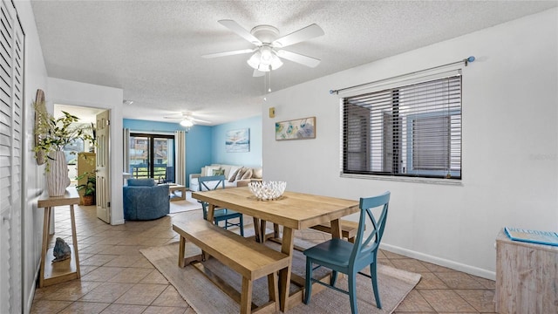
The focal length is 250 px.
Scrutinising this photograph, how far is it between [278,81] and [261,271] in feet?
9.82

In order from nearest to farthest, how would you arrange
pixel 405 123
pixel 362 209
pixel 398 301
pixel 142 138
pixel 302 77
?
pixel 362 209
pixel 398 301
pixel 405 123
pixel 302 77
pixel 142 138

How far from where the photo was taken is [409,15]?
208 centimetres

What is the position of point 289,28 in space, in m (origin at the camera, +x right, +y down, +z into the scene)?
(0.09, -1.14, 2.25)

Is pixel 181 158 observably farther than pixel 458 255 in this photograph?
Yes

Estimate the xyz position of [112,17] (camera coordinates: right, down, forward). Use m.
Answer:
(-1.38, -1.16, 2.11)

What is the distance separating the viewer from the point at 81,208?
5430 mm

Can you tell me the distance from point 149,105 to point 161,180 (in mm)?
3419

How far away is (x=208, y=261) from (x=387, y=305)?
173 cm

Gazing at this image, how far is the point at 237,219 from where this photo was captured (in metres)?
4.58

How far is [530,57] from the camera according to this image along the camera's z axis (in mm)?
2102

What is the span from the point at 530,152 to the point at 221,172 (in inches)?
271

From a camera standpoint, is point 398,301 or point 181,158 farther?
point 181,158

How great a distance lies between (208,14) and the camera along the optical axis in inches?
80.4

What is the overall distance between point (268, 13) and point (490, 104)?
6.94ft

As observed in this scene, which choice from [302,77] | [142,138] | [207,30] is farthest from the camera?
[142,138]

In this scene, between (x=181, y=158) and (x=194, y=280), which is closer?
(x=194, y=280)

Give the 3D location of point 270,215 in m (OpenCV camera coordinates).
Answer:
(-0.06, 0.41, 1.76)

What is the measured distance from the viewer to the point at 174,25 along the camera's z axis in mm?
2232

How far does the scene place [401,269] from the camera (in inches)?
98.8

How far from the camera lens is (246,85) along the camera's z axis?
4.10 m

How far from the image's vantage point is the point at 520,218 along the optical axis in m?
2.16

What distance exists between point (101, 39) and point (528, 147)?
3.98m
